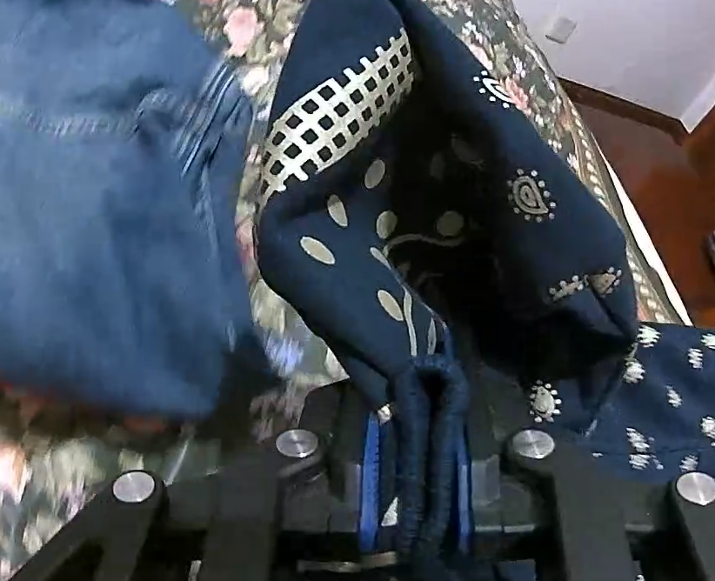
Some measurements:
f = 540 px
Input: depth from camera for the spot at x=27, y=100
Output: 23.0 centimeters.
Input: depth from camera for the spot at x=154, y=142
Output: 23.6 centimeters.
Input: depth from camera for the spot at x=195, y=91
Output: 26.2 centimeters.
